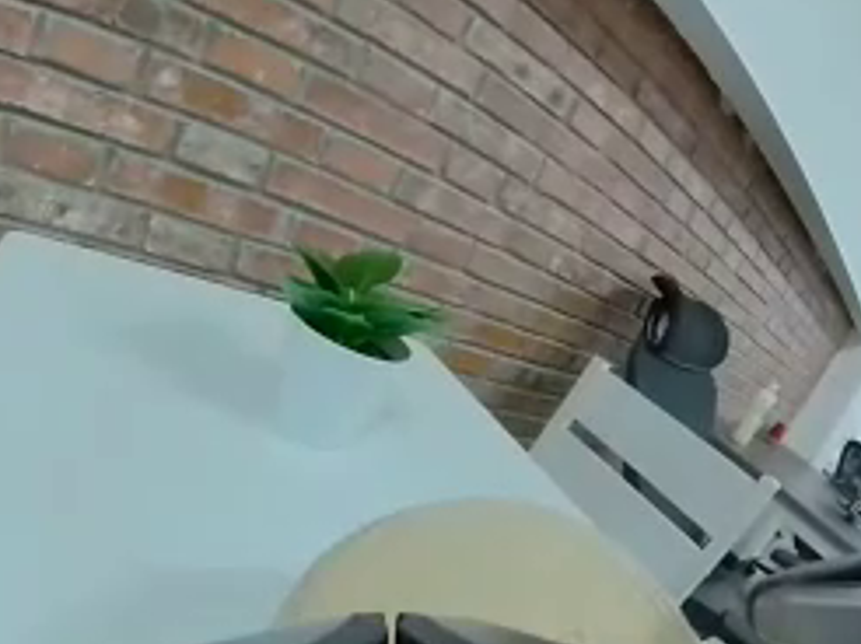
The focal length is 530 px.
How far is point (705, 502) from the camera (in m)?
0.696
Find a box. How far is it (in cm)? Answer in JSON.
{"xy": [537, 565], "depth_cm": 22.1}
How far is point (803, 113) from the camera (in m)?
0.889
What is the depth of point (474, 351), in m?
0.976
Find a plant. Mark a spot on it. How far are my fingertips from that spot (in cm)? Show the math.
Where the fingertips would meet: pixel (418, 593), depth ≈ 11.0 cm
Plant: pixel (355, 306), depth ≈ 39.6 cm
Forward = object depth - fingertip depth = 39.6 - 11.0 = 28.6 cm
Right of the fingertips ≈ -2.8 cm
Down from the fingertips ≈ -8.7 cm
Straight-line distance = √(forward² + right² + down²) = √(28.6² + (-2.8)² + (-8.7)²) = 30.0 cm
